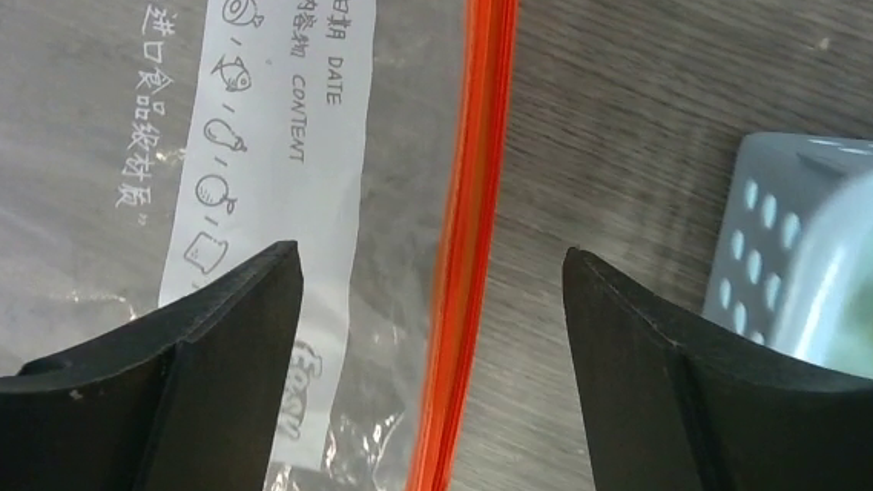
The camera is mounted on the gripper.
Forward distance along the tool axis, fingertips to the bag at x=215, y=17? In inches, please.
Roughly 3.3 inches.
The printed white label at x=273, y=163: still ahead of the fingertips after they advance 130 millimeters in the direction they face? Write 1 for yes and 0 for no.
0
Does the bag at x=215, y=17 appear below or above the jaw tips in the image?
Above.
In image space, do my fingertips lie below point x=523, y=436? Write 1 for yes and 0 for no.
0.
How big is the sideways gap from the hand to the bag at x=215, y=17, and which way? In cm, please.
7.1 centimeters to the left.
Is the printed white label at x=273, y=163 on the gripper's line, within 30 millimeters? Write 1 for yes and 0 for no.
0
